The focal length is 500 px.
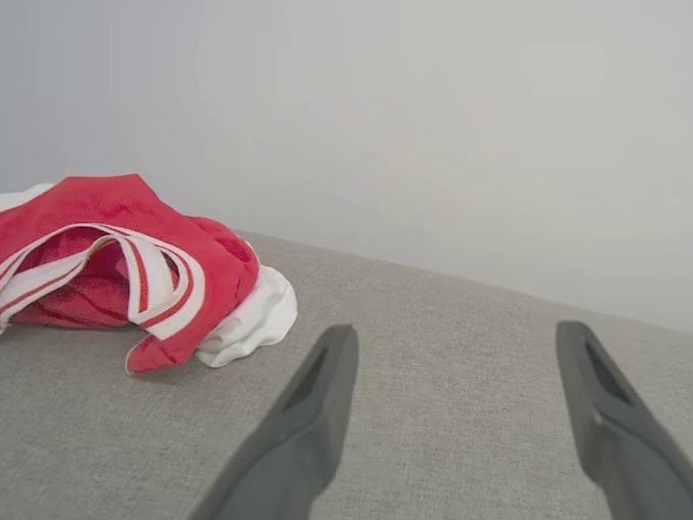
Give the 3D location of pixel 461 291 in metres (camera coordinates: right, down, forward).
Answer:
(0.096, 0.027, 0.421)

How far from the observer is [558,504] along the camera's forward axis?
25.3cm

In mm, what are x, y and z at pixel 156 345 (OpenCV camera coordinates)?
(-97, 44, 289)

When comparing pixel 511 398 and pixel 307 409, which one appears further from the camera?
pixel 511 398

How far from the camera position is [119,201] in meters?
0.36

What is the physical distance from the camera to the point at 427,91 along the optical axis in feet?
1.74

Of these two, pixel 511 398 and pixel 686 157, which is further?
pixel 686 157

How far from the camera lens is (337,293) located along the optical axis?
0.41 metres

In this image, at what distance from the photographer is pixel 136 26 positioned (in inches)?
21.96

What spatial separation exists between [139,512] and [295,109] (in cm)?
42.4

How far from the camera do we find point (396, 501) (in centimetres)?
25.6

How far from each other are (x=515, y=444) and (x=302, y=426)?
0.805 feet

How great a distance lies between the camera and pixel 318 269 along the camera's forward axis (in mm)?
434

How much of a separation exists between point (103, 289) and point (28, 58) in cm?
40.2

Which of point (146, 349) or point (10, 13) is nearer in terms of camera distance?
point (146, 349)

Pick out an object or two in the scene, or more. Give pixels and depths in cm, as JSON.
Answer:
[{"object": "garment", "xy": [69, 264], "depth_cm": 31.6}]

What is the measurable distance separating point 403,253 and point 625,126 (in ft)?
0.98

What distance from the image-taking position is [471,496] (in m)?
0.26
